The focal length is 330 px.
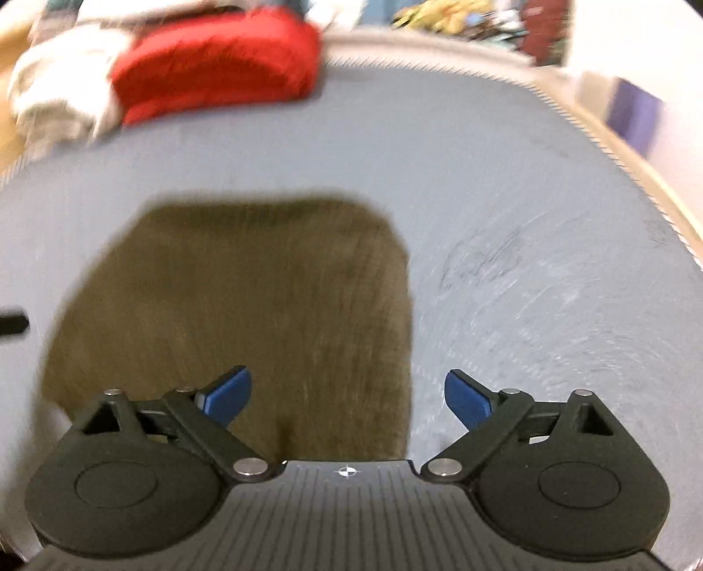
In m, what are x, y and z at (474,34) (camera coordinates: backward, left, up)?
(-1.038, -0.561, 1.172)

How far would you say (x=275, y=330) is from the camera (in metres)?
0.243

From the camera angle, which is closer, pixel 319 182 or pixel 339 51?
pixel 319 182

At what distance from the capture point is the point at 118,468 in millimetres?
47

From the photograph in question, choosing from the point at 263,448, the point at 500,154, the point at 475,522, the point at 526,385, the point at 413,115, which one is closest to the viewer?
the point at 475,522

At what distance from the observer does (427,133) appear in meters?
0.636

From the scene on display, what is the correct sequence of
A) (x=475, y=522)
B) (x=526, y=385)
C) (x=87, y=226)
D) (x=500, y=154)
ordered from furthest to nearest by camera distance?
(x=500, y=154) > (x=87, y=226) > (x=526, y=385) > (x=475, y=522)

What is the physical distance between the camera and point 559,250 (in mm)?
391

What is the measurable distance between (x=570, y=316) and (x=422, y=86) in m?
0.934

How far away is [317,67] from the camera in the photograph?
736 mm

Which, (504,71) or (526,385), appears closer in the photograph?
(526,385)

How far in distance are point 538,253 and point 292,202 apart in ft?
1.054

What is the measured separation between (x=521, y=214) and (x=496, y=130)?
15.06 inches

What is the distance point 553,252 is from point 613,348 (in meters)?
0.161

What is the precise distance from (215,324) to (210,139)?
596mm

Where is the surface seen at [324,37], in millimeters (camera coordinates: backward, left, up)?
(-1002, 102, 1027)

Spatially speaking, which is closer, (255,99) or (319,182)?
(319,182)

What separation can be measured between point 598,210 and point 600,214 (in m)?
0.011

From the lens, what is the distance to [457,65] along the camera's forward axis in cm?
105.2

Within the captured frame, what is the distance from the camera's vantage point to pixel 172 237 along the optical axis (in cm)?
29.8

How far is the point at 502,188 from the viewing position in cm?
49.4

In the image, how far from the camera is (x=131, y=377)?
0.211m

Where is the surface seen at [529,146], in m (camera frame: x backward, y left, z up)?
(-0.628, -0.423, 0.350)
